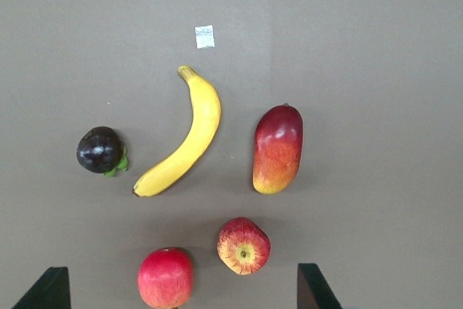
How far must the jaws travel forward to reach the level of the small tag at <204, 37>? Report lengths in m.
0.386 meters.

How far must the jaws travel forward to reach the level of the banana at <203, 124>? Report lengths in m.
0.356 meters.

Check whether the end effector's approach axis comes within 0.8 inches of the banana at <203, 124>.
No.

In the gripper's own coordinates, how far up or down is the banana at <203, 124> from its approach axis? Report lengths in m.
0.036 meters up.

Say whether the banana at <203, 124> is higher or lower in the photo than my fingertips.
Higher.

